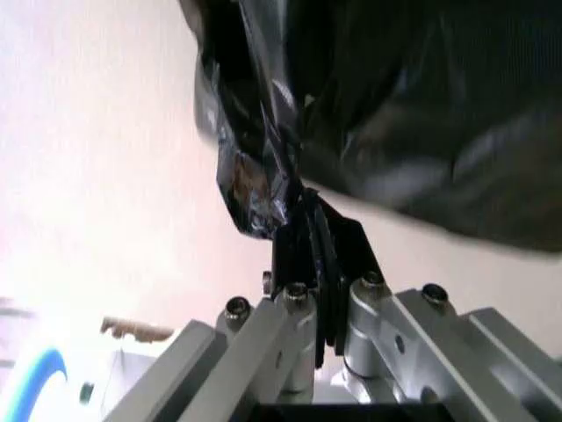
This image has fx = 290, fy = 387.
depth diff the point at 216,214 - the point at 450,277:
-61mm
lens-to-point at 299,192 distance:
130mm
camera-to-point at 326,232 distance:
115mm
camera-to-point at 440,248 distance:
333mm
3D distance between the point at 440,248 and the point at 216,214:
260mm
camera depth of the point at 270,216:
135mm
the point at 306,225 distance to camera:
122mm
